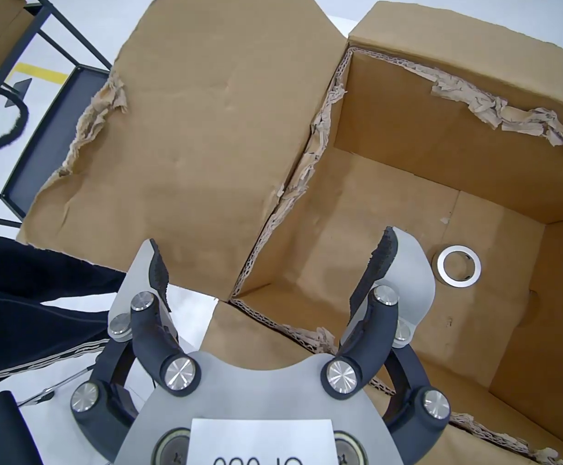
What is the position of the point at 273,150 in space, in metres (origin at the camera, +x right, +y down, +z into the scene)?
(-0.009, -0.067, 0.176)

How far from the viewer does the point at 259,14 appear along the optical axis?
16.6 centimetres

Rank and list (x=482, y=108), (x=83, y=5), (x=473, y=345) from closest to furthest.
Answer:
1. (x=482, y=108)
2. (x=473, y=345)
3. (x=83, y=5)

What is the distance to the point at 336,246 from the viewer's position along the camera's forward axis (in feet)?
1.01

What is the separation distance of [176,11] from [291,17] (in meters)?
0.10

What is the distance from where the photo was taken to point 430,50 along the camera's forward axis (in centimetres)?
16.4

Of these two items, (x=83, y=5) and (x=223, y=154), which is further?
(x=83, y=5)

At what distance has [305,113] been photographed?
176 millimetres

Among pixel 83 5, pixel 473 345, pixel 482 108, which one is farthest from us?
pixel 83 5

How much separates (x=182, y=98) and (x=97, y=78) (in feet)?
4.24

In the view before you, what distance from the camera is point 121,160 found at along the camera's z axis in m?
0.17

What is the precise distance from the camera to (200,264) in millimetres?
176

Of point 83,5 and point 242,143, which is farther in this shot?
point 83,5

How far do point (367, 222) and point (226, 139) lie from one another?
0.22 metres

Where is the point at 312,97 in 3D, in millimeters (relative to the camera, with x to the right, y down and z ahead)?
(24, -112, 176)

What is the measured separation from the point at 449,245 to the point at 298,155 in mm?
242

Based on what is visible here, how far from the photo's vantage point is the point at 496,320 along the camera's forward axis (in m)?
0.26

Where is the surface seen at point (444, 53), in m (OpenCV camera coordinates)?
(0.133, -0.146, 0.164)

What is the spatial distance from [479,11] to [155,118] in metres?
1.83

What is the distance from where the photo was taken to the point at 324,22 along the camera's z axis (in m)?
0.17

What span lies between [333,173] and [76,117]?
1.29 m

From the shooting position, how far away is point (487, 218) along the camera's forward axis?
0.915 feet
